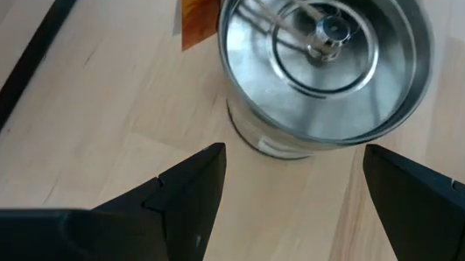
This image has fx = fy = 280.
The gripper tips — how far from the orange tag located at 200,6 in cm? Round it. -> 7 cm
